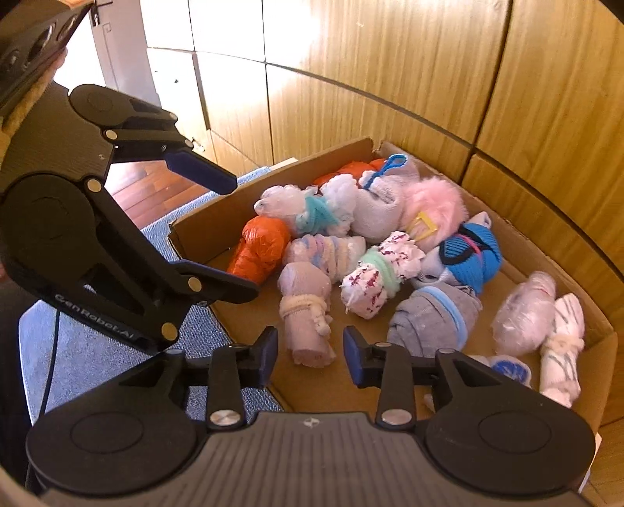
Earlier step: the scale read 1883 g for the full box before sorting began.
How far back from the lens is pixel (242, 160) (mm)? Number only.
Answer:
634
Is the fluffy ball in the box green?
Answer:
No, it's pink.
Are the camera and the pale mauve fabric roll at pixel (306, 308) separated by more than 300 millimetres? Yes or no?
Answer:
no
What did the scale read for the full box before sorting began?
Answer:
The scale read 1883 g.
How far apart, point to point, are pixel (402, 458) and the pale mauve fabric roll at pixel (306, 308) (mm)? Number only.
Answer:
130
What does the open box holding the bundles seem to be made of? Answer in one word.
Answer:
Cardboard
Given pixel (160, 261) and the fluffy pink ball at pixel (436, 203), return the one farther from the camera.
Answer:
fluffy pink ball at pixel (436, 203)
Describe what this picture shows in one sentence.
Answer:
Black robot grippers are positioned around an open box of small wrapped and tied bundles in various colours, next to a wood-panelled surface.
